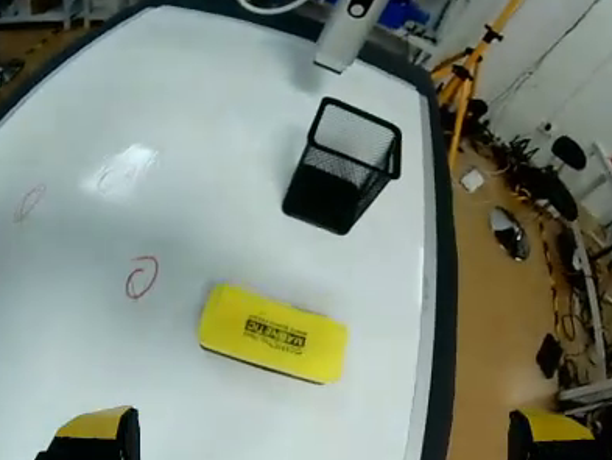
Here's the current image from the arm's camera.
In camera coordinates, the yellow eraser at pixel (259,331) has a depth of 23.0 cm.
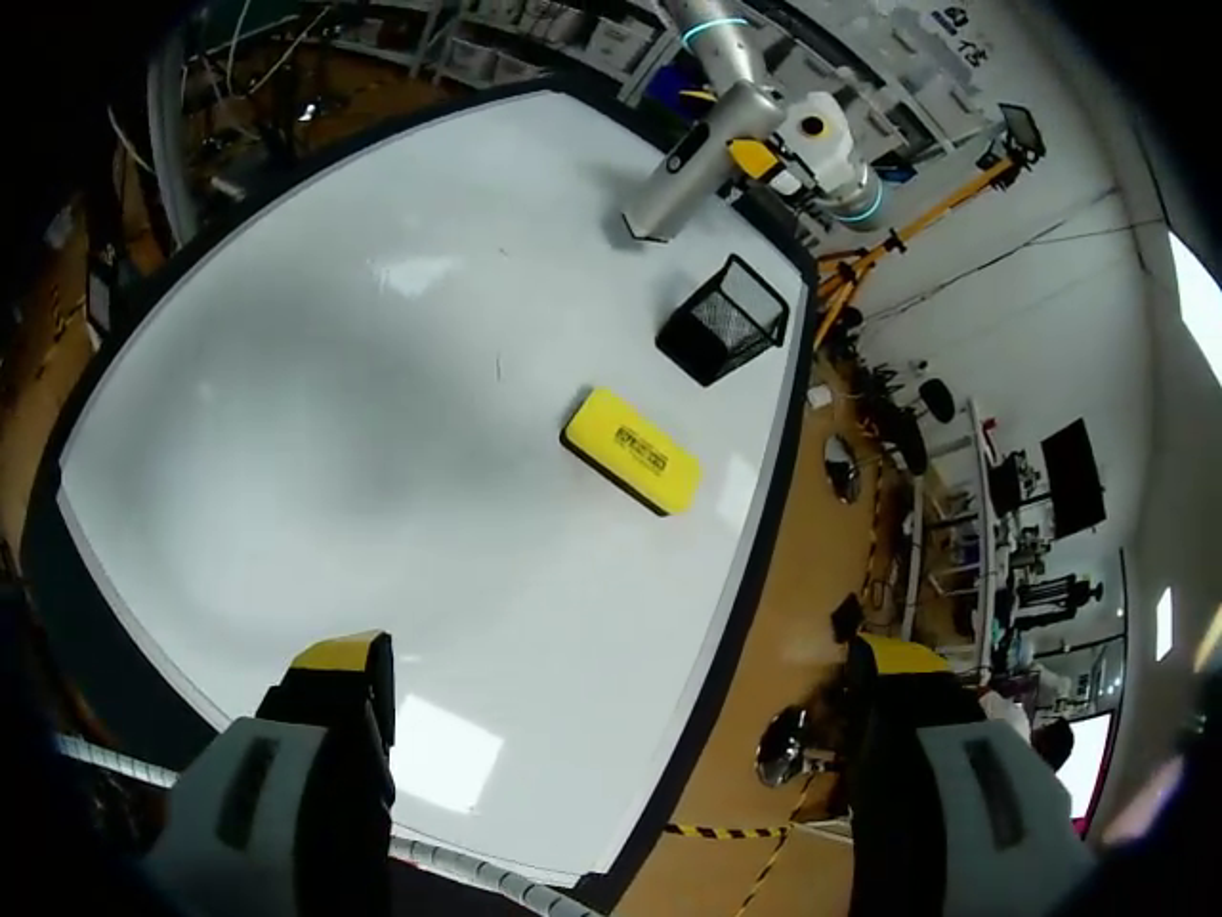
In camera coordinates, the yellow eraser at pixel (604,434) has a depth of 28.8 cm.
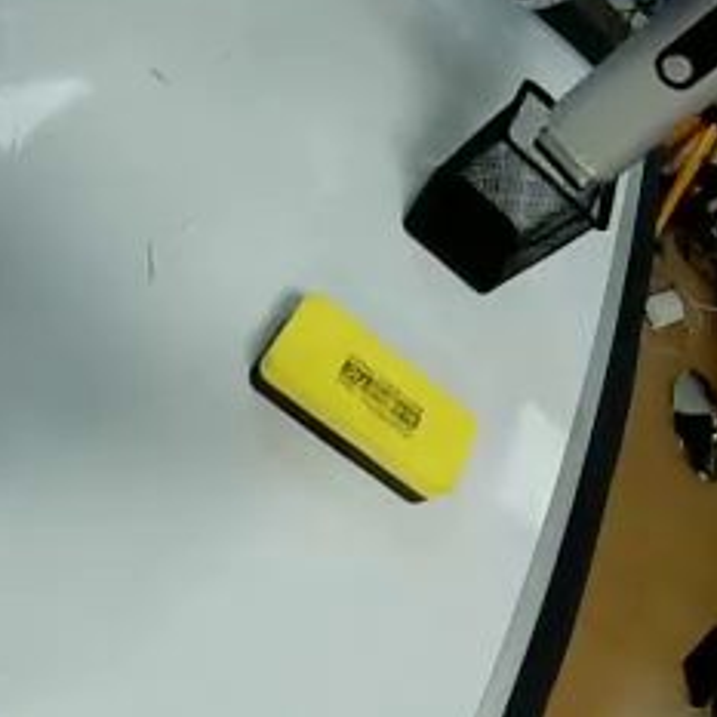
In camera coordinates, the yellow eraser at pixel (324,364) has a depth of 29.0 cm.
